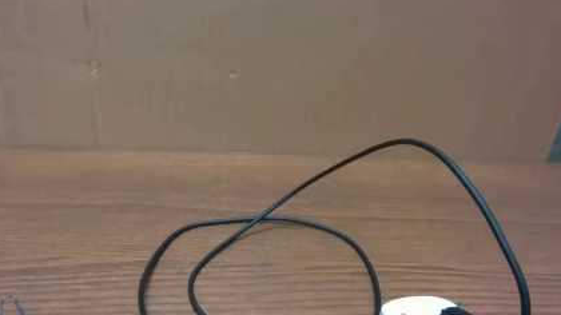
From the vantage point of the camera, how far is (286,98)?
0.614 metres

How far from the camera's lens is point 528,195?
1.932ft

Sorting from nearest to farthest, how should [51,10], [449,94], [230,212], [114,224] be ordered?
[114,224] < [230,212] < [51,10] < [449,94]

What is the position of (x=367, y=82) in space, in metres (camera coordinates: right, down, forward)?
(0.118, -0.103, 0.618)

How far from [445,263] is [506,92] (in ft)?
1.054

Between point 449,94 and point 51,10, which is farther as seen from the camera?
point 449,94

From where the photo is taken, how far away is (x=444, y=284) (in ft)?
1.337

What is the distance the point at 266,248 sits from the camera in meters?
0.430

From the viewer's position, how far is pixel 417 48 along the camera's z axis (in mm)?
608

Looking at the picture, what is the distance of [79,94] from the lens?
579 millimetres

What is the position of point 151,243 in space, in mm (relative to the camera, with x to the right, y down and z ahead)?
(-128, 85, 416)

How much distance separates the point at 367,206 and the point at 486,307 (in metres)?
0.173

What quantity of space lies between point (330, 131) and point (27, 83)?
0.434m

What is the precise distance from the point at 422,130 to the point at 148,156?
0.394 m

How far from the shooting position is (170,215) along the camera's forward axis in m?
0.465

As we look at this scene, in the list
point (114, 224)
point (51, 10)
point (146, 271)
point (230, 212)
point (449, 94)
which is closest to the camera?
point (146, 271)

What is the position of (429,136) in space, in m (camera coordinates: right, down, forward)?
(0.212, -0.030, 0.659)

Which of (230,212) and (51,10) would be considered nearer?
(230,212)

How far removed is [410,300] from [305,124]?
13.12 inches

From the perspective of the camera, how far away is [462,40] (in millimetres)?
610

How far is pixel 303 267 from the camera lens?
0.410 m

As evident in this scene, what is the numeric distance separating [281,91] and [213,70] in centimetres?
9.9

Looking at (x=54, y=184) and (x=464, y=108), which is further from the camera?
(x=464, y=108)
